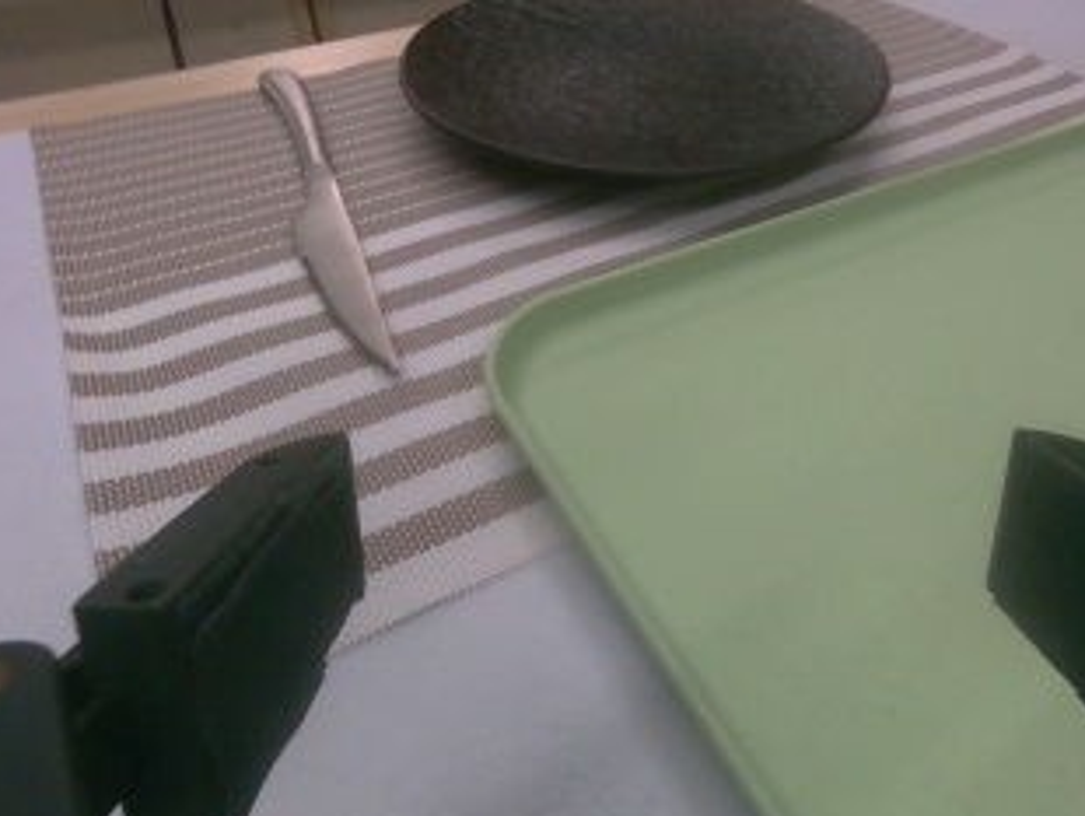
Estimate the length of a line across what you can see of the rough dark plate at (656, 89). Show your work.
Physical span ≈ 20.4 cm
Edge pixels: (404, 89), (887, 89)
Apparent span = 887 - 404 = 483 px
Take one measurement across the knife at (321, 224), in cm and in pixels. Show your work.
Physical span ≈ 2.0 cm
Edge pixels: (297, 233), (349, 214)
Apparent span = √((349 - 297)² + (233 - 214)²) = 55 px
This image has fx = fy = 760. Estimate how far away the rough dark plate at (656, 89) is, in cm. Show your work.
Distance = focal length × physical span / apparent span = 760 × 20.4 / 483 = 32.1 cm
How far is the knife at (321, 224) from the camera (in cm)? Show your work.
Distance = focal length × physical span / apparent span = 760 × 2.0 / 55 = 27.6 cm
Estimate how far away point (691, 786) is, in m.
0.148
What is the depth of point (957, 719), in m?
0.158
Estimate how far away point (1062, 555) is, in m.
0.083
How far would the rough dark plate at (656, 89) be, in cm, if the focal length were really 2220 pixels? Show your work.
Distance = focal length × physical span / apparent span = 2220 × 20.4 / 483 = 93.8 cm
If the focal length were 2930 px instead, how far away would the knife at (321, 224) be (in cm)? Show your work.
Distance = focal length × physical span / apparent span = 2930 × 2.0 / 55 = 106.5 cm
